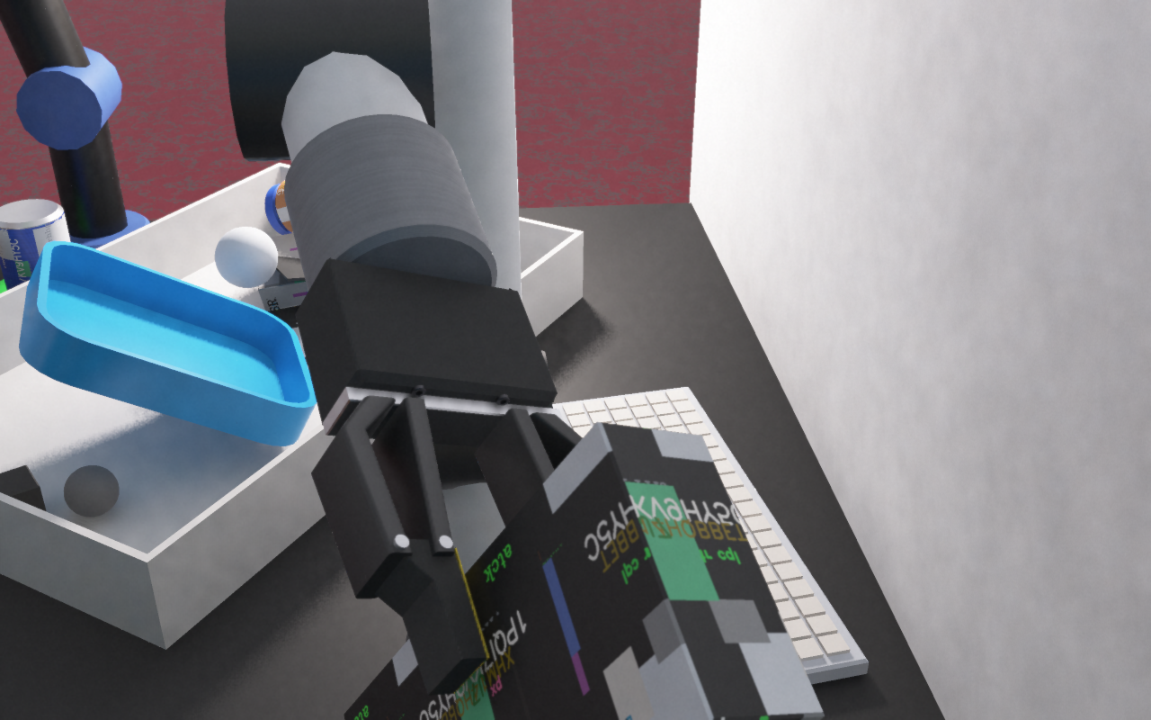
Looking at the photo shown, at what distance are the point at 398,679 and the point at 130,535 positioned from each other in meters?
0.587

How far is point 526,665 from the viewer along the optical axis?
13.15 inches

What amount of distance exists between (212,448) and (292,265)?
234 mm

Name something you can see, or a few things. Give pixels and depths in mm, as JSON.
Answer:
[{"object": "tray", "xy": [166, 336], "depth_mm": 1028}]

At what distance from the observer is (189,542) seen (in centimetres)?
80.2

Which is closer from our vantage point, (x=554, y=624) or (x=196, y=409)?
(x=554, y=624)

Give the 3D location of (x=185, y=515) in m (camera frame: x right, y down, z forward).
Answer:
(-0.303, 0.120, 0.930)

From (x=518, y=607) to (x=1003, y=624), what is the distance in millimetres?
423

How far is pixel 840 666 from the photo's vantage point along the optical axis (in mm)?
782

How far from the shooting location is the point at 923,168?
75.4 cm

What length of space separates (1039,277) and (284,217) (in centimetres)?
83.7

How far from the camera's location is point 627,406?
1053 millimetres

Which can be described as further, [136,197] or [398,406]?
[136,197]

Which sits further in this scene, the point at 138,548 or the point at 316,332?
the point at 138,548

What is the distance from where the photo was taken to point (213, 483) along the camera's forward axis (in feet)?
3.171

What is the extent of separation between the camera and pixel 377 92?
480mm

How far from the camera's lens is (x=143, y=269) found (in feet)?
3.422

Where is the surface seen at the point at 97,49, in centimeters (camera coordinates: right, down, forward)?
(-180.5, -117.0, 452.4)
